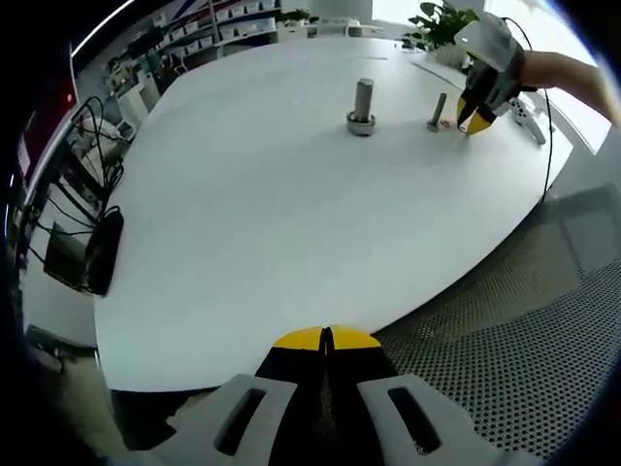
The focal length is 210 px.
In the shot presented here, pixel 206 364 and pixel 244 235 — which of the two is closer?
pixel 206 364

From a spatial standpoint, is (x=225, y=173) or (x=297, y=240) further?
(x=225, y=173)

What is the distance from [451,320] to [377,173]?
0.499ft

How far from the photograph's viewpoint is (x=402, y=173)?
193mm

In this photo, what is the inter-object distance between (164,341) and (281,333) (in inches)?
4.49

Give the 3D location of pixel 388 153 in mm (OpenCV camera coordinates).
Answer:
(74, -91, 206)

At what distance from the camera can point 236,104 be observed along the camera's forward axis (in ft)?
0.94

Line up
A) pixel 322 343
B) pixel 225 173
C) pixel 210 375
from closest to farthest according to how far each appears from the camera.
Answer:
1. pixel 322 343
2. pixel 210 375
3. pixel 225 173

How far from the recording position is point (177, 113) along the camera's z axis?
31.7 centimetres

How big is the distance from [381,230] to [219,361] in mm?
167

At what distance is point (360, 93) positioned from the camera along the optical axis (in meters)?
0.18

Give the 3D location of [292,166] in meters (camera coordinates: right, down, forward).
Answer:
(-0.030, -0.071, 0.201)

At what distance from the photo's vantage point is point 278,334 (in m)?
0.13

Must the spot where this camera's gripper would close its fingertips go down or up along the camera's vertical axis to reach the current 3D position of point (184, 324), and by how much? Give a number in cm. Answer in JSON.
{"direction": "down", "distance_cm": 2.4}

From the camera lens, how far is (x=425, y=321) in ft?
0.43

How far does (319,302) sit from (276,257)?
48 millimetres

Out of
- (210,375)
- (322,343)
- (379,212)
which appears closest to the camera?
(322,343)

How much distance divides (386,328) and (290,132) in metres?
0.23

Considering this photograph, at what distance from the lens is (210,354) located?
122 millimetres

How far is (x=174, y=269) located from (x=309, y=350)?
150 millimetres

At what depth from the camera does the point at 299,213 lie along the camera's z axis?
174mm

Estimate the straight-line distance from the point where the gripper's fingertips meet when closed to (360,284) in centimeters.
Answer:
4.0

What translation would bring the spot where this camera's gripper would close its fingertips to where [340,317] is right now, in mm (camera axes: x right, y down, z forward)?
(15, 7, 11)

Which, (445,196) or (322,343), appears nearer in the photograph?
(322,343)

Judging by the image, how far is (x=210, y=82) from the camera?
1.305ft

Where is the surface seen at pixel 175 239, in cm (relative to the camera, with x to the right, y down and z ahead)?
(-14.7, 0.3, 16.8)

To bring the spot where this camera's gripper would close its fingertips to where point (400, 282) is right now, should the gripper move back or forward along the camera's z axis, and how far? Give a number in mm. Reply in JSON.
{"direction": "forward", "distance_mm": 20}
